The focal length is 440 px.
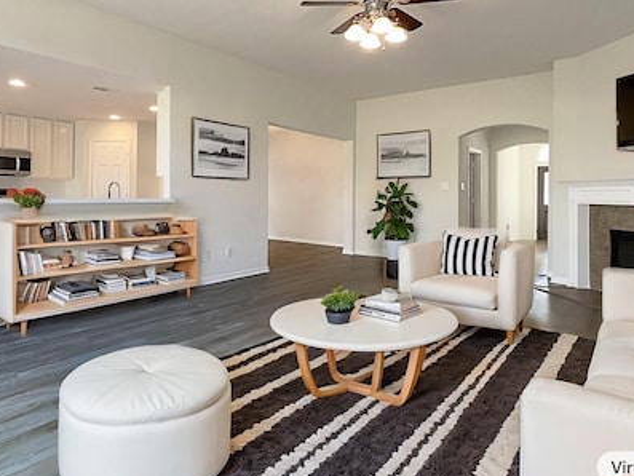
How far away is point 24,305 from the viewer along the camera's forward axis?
3461 mm

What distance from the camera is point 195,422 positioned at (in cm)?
164

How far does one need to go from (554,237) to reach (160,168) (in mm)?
4889

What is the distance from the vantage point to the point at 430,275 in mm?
3963

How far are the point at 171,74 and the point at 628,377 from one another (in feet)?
14.4

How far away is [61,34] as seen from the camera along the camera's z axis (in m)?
3.41

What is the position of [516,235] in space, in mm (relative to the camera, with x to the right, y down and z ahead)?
(4636, -134, 11051)

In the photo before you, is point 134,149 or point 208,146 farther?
point 134,149

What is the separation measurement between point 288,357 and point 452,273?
1.73 meters

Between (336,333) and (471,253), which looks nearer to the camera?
(336,333)

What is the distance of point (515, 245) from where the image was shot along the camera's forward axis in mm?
3621

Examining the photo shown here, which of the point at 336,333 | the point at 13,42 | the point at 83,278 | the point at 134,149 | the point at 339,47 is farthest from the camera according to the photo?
the point at 134,149

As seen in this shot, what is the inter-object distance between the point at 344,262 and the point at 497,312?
389 centimetres

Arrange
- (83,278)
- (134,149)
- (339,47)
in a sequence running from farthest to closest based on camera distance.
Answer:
1. (134,149)
2. (339,47)
3. (83,278)

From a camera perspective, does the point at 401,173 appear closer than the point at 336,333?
No

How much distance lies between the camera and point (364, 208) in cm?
802

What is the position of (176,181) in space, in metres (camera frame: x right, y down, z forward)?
(-1.57, -0.64, 4.71)

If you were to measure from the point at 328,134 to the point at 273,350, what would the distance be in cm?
483

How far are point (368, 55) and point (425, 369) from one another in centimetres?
373

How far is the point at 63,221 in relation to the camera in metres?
3.72

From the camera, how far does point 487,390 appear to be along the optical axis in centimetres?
270

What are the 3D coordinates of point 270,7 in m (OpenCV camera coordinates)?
(-0.42, -2.06, 3.71)

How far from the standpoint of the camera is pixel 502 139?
356 inches
